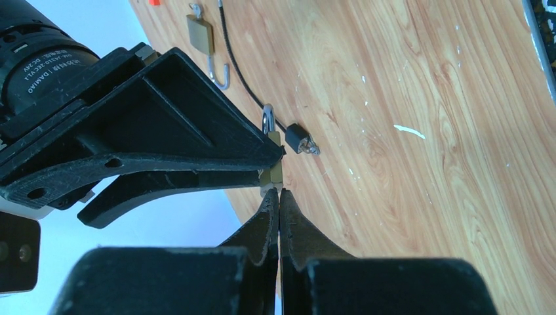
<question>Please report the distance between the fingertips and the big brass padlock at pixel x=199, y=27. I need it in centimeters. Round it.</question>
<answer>My estimate: 43cm.</answer>
